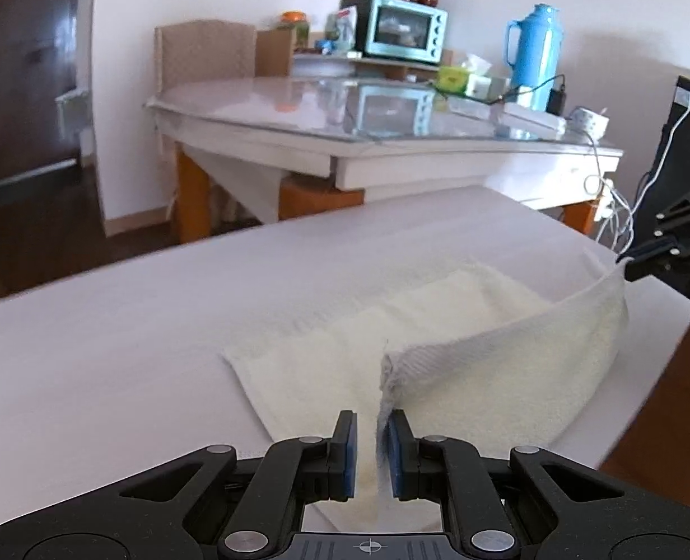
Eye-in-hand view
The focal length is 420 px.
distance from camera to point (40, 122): 230 cm
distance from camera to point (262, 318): 32 cm
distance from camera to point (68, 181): 240 cm
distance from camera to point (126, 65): 141 cm
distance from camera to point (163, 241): 173 cm
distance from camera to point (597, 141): 88 cm
